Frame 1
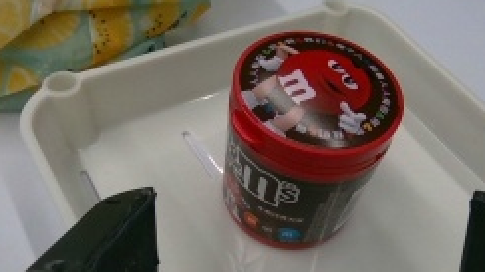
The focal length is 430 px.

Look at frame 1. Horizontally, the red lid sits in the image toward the right.
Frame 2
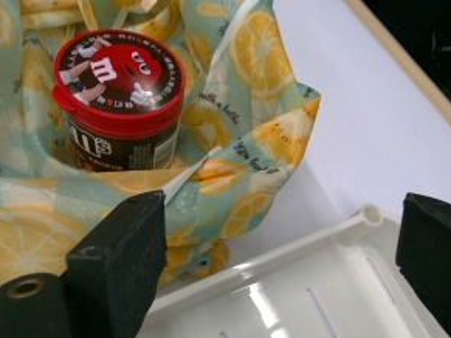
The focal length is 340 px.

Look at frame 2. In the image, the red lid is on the left.
